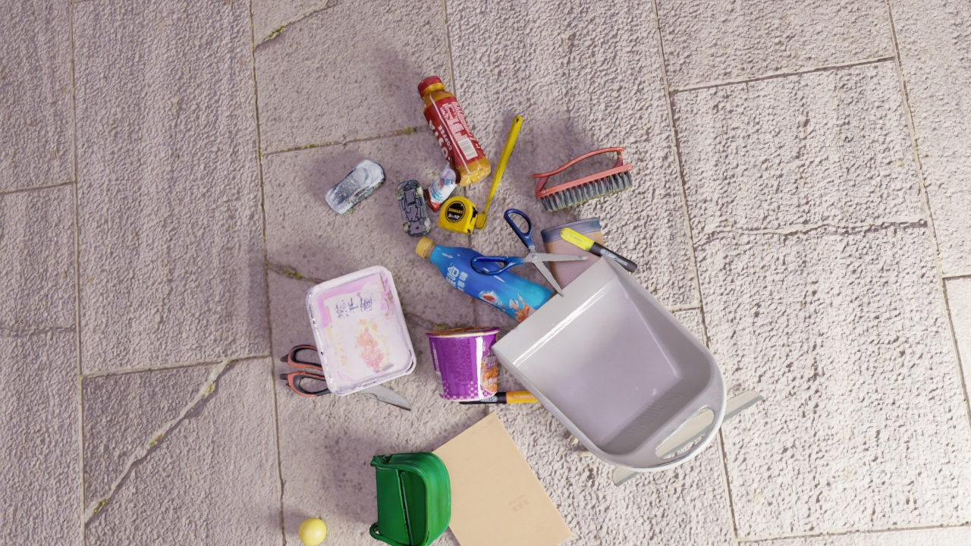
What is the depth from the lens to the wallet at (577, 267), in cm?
104.4
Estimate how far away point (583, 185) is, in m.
1.010
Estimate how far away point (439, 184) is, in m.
1.050
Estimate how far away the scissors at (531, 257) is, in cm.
101.8
